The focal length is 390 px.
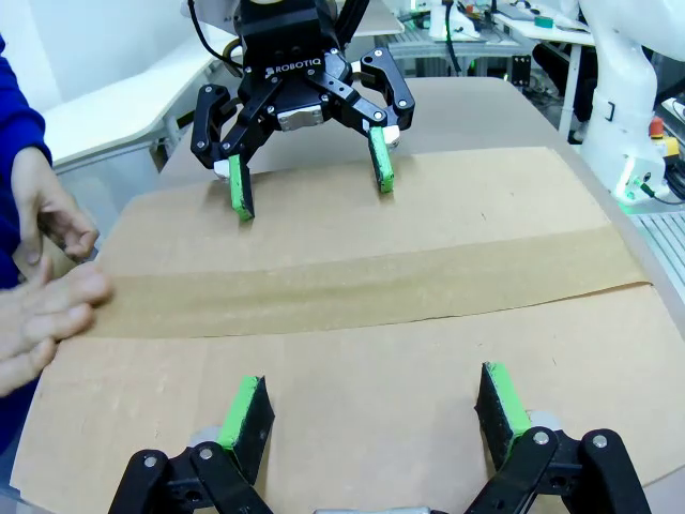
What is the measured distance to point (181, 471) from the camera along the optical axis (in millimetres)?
92

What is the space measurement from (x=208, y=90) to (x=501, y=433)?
27.0cm

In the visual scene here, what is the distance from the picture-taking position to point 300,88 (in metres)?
0.253

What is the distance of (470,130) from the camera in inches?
20.01

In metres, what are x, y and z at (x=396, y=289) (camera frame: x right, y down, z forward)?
(0.027, 0.013, 0.192)

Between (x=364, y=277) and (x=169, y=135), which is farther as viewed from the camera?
(x=169, y=135)

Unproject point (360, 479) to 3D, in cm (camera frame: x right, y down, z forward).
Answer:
(0.6, 7.5, 12.0)

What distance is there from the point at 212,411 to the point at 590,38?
1.940m

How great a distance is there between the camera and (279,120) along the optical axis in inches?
9.87

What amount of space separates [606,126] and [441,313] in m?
0.579

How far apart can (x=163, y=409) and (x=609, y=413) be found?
0.187 metres

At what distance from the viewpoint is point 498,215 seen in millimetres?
223

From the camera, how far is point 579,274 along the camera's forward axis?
0.182 m

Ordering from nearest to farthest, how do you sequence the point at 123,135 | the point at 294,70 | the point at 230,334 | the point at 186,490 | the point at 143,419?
the point at 186,490 < the point at 143,419 < the point at 230,334 < the point at 294,70 < the point at 123,135

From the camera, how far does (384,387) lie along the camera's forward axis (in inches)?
5.77

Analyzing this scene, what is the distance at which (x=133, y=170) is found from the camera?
1458 millimetres

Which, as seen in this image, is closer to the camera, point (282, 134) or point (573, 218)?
point (573, 218)

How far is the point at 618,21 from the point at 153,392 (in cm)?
70.6

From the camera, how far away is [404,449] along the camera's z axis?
0.414ft

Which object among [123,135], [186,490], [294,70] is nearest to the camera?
[186,490]

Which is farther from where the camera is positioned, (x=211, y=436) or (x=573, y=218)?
(x=573, y=218)

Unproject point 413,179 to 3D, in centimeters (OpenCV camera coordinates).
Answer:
(4.9, -5.7, 25.9)

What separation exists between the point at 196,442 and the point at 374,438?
0.207 feet
